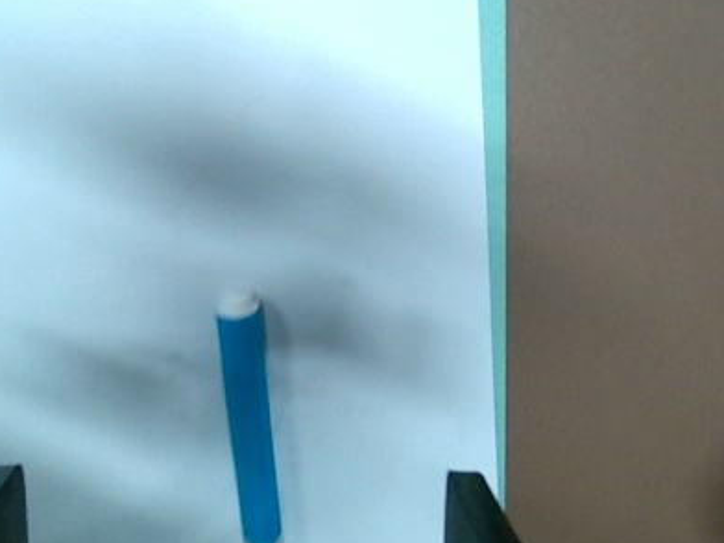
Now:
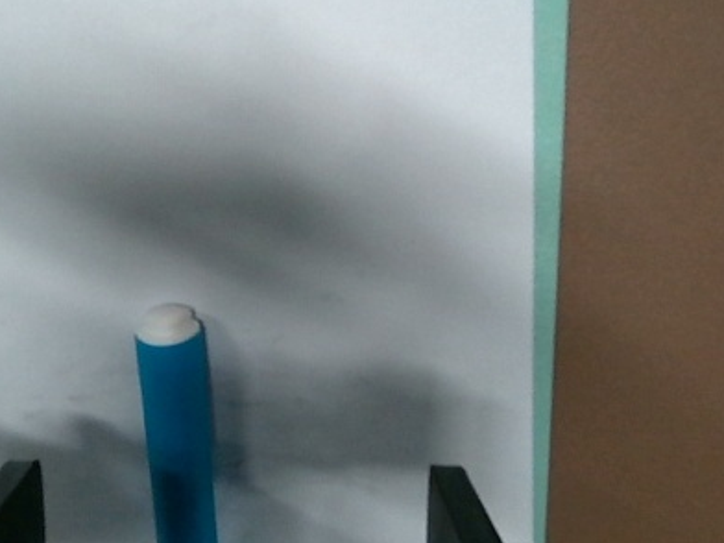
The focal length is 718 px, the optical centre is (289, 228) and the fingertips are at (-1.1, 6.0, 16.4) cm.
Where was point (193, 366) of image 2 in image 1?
[255, 333]
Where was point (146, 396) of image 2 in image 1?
[223, 353]
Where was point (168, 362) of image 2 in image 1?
[238, 331]
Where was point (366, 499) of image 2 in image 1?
[376, 399]
